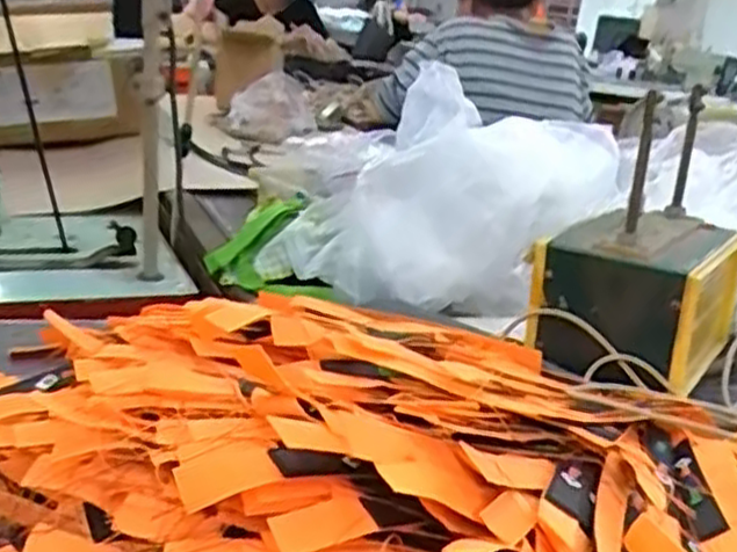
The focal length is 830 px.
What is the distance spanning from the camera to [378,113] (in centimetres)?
194.3

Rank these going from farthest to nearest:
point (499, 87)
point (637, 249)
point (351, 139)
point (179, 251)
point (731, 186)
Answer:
point (499, 87)
point (351, 139)
point (179, 251)
point (731, 186)
point (637, 249)

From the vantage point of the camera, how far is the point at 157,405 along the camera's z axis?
40.8 centimetres

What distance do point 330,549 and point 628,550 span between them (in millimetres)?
156

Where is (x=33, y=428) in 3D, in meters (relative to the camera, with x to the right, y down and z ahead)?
(-0.169, 0.077, 0.419)

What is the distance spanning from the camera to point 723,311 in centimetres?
74.6

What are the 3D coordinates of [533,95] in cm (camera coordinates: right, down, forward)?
(36.1, -39.5, 182.4)

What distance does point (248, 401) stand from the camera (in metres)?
0.402

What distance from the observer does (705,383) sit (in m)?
0.710

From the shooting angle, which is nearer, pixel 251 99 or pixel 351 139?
pixel 351 139

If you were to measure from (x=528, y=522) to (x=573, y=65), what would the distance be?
1.671 meters

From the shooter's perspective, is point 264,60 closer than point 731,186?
No

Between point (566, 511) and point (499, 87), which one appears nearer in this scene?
point (566, 511)

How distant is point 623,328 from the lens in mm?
733

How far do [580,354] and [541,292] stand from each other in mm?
65

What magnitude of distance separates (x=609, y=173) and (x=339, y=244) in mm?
342

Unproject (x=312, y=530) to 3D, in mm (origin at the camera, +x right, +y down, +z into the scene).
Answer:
(-23, 105, 344)

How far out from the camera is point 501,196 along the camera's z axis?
2.564ft

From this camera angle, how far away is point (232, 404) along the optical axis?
0.406m

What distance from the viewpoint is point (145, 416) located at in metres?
0.408

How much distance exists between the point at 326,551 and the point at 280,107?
1.416 m

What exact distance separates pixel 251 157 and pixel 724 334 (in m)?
0.955

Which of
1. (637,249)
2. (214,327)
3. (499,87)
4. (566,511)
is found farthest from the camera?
(499,87)
